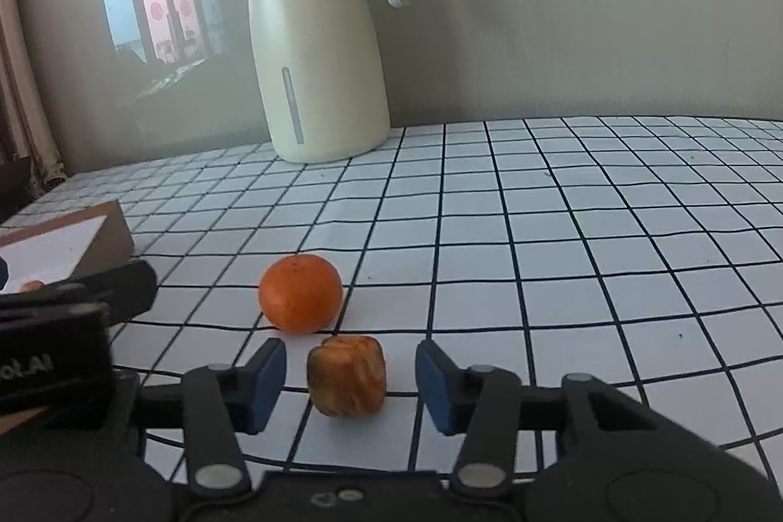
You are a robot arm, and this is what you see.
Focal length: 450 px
<question>check: width of the orange < 8 centimetres? Reply YES or NO.</question>
<answer>YES</answer>
<question>Farther one, the cream thermos jug or the black grid?</question>
<answer>the cream thermos jug</answer>
<question>Along the viewing direction, how far away is the orange (cm)?</question>
<answer>about 21.2 centimetres</answer>
